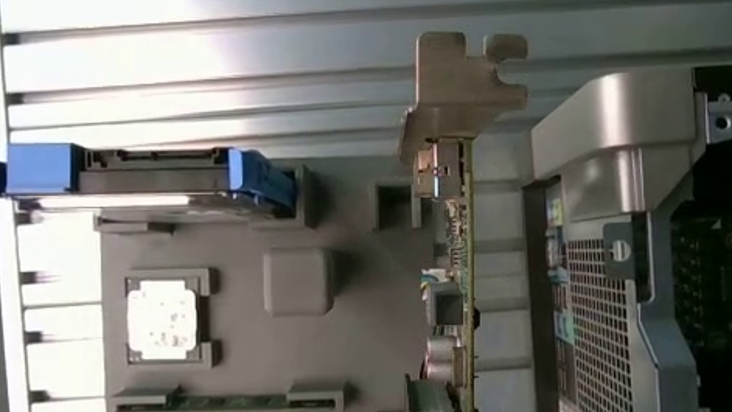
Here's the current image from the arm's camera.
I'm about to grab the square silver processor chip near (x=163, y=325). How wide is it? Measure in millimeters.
roughly 44 mm

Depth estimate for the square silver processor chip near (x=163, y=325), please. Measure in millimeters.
roughly 389 mm

